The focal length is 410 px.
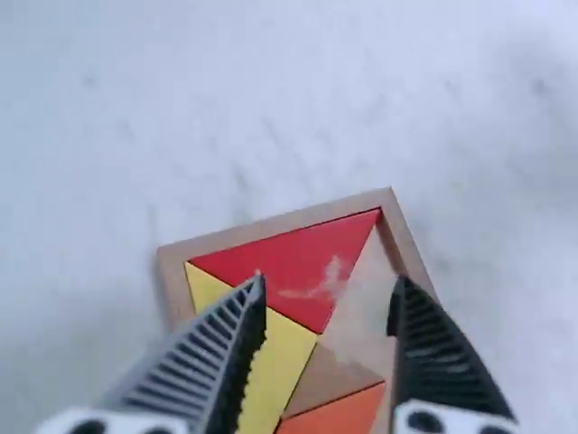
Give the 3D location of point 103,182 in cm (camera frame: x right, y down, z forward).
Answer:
(-8.7, -1.7, 19.2)

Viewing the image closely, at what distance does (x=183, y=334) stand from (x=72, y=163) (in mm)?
135

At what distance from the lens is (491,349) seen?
189mm

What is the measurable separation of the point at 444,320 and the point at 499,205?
0.439 feet

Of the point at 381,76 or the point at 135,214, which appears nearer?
the point at 135,214

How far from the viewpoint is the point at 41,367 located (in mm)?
163

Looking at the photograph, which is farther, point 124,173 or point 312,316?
point 124,173

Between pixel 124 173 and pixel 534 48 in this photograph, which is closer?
pixel 124 173

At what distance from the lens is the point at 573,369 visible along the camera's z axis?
19.0cm

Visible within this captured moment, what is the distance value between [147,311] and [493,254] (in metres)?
0.17

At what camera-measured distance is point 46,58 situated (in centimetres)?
21.1

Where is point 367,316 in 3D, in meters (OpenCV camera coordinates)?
(0.035, 0.044, 0.183)

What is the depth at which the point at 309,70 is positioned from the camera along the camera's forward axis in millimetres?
230

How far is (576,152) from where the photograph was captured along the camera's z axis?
0.766ft

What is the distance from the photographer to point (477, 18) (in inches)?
10.24

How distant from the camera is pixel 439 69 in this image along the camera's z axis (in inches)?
9.53

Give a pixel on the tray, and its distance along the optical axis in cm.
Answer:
[279,228], 18.6 cm

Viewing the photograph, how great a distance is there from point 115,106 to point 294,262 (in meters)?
0.12
